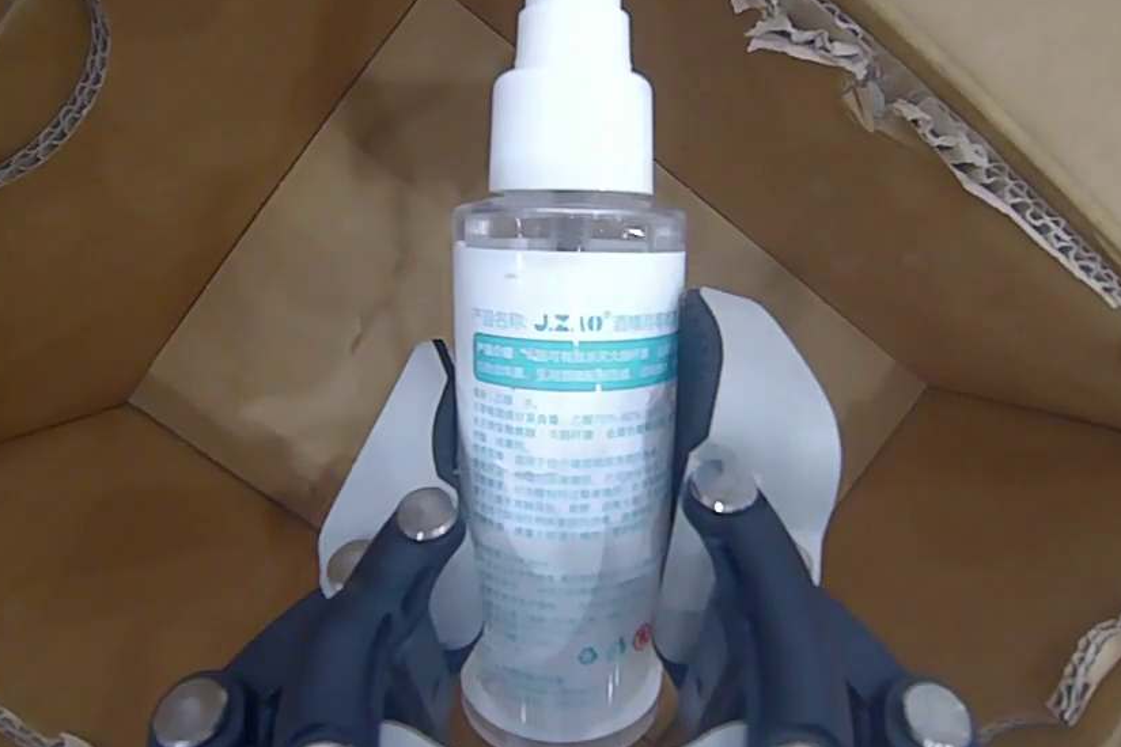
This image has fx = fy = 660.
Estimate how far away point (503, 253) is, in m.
0.097
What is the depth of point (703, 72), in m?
0.195
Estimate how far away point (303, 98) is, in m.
0.239
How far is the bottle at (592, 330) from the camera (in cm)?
10.4
